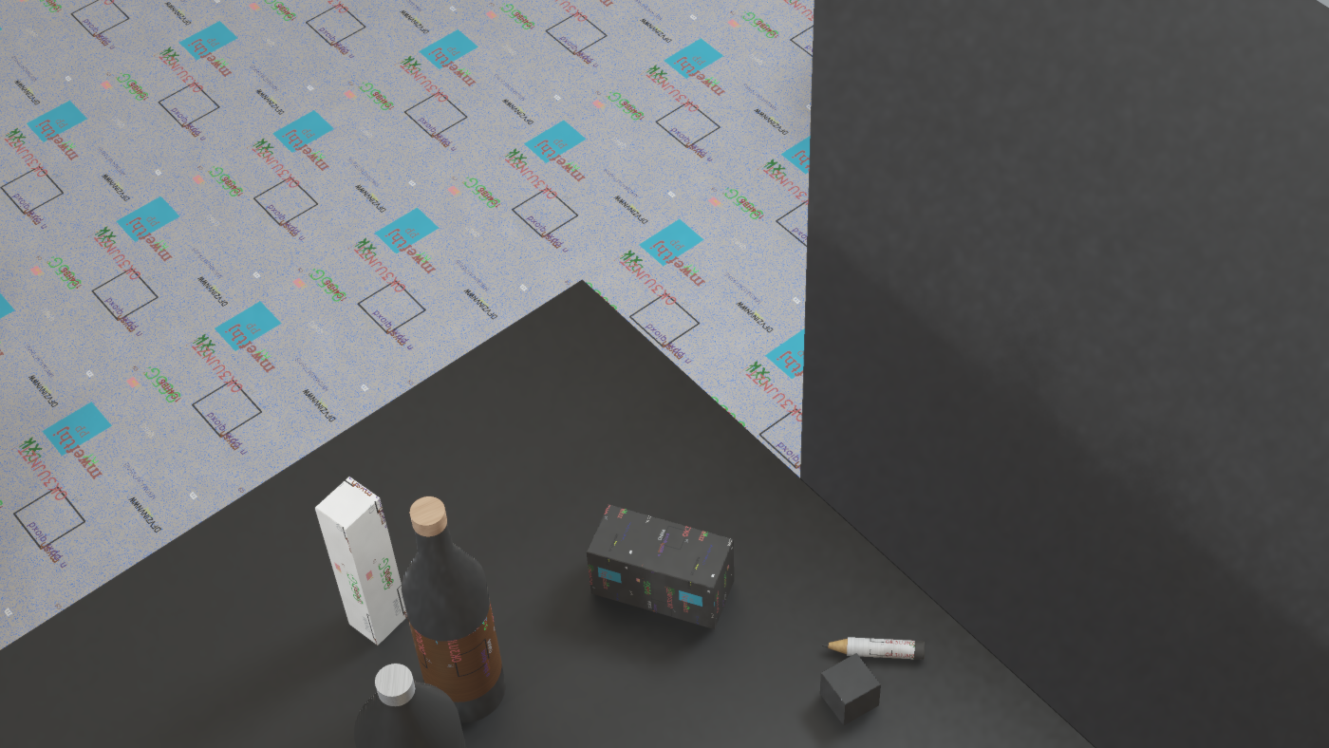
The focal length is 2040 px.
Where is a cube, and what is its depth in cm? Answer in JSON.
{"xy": [850, 688], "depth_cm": 191.1}
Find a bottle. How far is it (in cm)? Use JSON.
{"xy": [452, 616], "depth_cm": 180.3}
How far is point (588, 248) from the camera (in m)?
3.41
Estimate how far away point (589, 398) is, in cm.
219.0
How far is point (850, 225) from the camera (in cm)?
249.0
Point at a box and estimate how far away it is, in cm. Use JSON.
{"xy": [363, 559], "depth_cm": 189.9}
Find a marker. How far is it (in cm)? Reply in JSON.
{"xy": [879, 647], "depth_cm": 196.5}
